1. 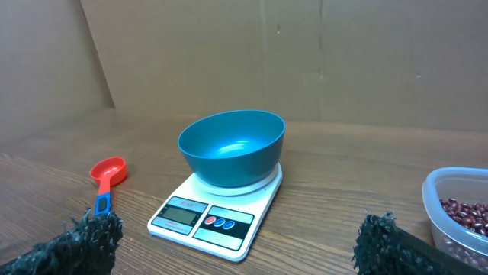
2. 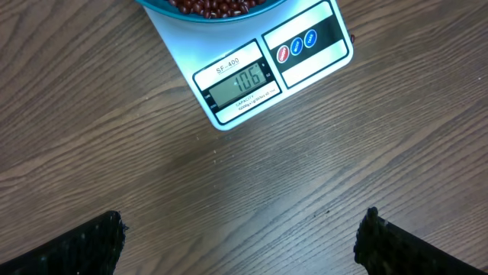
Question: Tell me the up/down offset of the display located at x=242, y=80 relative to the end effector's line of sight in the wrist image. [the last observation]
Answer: To bring the jaws onto the display located at x=242, y=80 vertically in the wrist view, the gripper should travel 0.7 inches up.

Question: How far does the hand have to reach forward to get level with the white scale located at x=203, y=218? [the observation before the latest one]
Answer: The forward offset of the white scale located at x=203, y=218 from the gripper's fingertips along the gripper's axis is 7.6 inches.

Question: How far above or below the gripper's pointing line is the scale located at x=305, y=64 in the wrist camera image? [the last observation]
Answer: The gripper's vertical error to the scale located at x=305, y=64, expressed in its own frame, is 1.2 inches up.

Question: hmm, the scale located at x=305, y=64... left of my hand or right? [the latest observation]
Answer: Horizontally, the scale located at x=305, y=64 is offset from the gripper to the right.

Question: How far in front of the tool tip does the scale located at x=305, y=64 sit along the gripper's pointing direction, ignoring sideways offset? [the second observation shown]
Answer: The remaining forward travel before the fingers are even with the scale located at x=305, y=64 is 6.7 inches.

